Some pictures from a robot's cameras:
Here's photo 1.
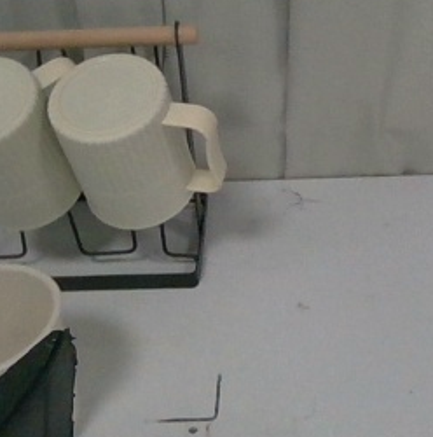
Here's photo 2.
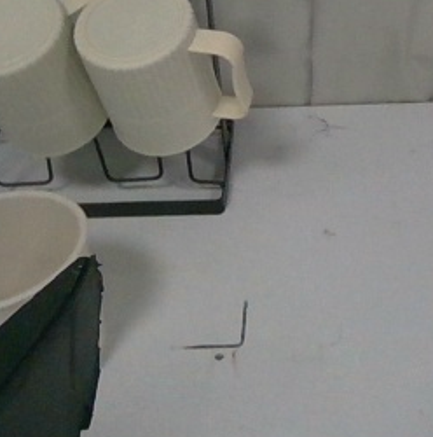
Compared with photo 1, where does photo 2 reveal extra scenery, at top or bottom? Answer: Bottom.
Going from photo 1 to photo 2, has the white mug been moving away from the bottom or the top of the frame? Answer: The bottom.
